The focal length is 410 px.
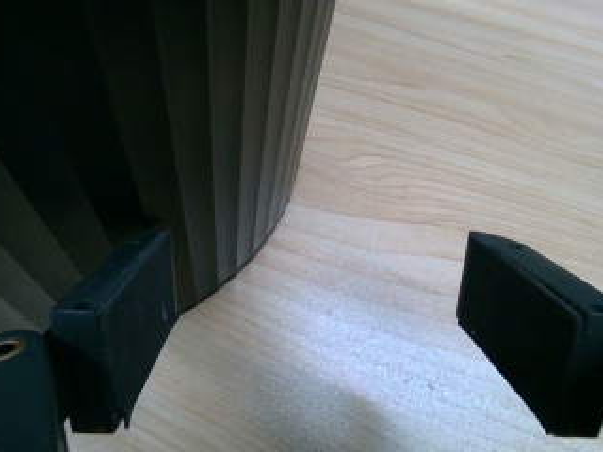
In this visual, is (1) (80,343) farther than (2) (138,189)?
No

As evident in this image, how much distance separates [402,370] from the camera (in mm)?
136

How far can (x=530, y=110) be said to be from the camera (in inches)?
9.08

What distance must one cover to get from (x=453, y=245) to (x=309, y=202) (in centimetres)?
6.1

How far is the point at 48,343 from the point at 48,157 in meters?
0.029

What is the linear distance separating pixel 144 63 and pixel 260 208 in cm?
7.3

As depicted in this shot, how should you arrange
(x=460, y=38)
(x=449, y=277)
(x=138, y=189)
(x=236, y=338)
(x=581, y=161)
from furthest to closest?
(x=460, y=38)
(x=581, y=161)
(x=449, y=277)
(x=236, y=338)
(x=138, y=189)

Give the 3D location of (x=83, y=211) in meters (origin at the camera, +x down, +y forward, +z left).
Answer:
(-0.003, 0.078, 0.042)

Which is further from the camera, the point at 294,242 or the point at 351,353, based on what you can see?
the point at 294,242

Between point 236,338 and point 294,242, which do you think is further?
point 294,242

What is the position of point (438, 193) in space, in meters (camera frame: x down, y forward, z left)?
(-0.015, 0.186, -0.061)

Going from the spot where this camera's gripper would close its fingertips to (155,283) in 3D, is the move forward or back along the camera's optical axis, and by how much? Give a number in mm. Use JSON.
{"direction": "back", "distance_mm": 36}

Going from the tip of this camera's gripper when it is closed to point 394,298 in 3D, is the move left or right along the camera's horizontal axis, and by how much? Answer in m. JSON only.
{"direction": "right", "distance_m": 0.031}

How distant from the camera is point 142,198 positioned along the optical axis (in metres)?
0.085

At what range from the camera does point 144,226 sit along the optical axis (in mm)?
78

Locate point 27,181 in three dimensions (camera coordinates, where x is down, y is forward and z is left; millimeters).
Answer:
(-7, 66, 46)

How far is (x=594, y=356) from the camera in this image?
67 millimetres

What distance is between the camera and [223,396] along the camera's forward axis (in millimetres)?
125

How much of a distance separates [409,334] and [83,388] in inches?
4.32

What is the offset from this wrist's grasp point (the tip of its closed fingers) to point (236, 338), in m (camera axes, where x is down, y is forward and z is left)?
(0.031, 0.024, 0.025)

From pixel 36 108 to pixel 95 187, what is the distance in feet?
0.066

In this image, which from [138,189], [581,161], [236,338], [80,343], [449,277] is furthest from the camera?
[581,161]

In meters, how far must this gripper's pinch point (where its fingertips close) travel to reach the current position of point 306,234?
0.052

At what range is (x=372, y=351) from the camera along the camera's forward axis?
13.9cm

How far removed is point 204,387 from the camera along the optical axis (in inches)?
4.97

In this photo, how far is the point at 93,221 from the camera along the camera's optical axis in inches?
3.15

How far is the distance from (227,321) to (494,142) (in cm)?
16.1
